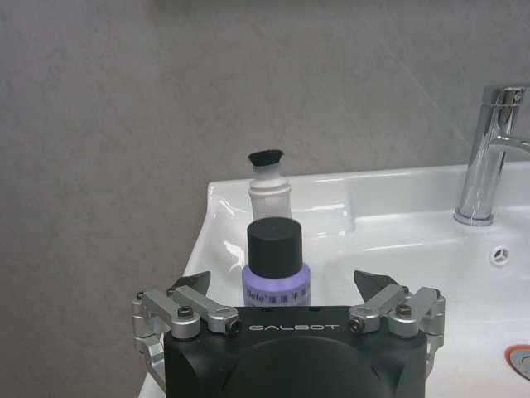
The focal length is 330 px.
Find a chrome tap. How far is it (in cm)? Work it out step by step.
Pixel: (501, 99)
Endpoints: (481, 226), (516, 84)
Apparent span = sqrt((516 - 481)^2 + (226 - 84)^2) = 146 px
Physical span ≈ 19.4 cm
Depth = focal length * physical span / apparent span = 330 * 19.4 / 146 = 43.8 cm
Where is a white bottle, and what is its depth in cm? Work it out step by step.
Pixel: (269, 191)
Endpoints: (249, 185), (288, 183)
Apparent span = sqrt((288 - 249)^2 + (185 - 183)^2) = 39 px
Physical span ≈ 3.6 cm
Depth = focal length * physical span / apparent span = 330 * 3.6 / 39 = 30.5 cm
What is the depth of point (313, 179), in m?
0.511
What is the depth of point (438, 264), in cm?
44.1
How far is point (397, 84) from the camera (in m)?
0.484
